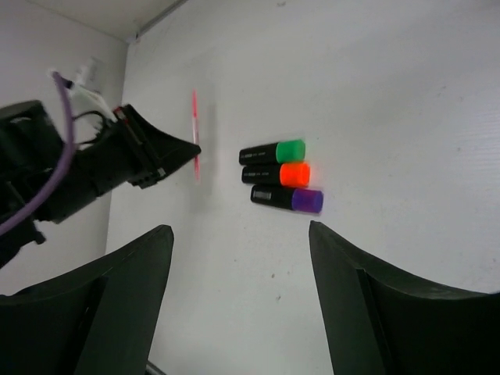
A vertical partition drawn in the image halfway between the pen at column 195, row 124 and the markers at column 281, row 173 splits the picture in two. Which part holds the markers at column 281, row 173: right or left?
right
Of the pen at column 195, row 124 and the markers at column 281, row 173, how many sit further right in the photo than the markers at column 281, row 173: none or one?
none
